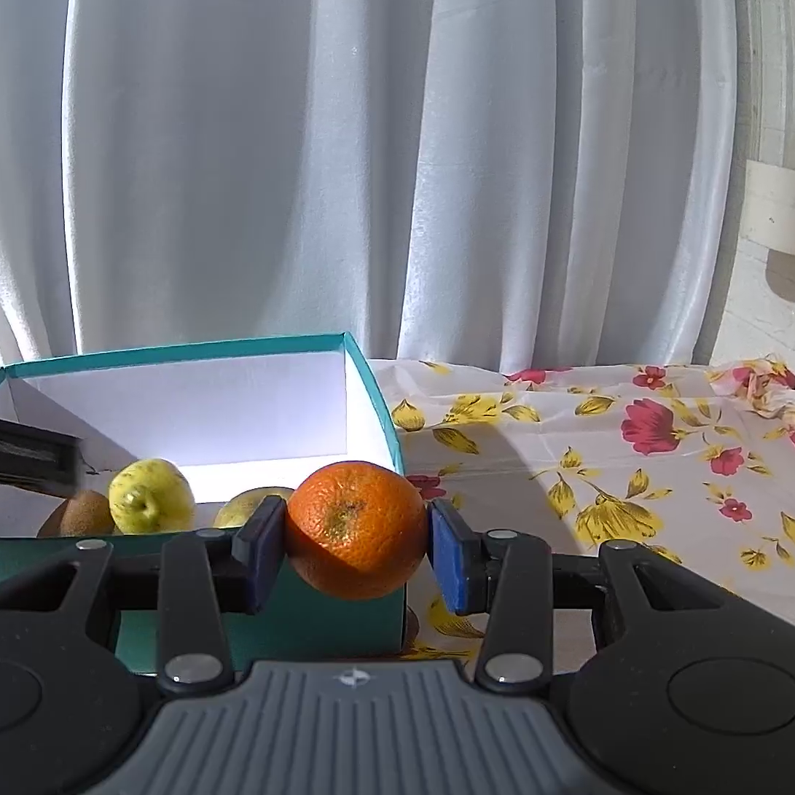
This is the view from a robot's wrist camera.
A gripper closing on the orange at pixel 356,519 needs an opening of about 3.2 cm.
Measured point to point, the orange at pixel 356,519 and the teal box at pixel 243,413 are 31.7 cm apart.
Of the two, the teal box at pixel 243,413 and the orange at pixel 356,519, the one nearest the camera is the orange.
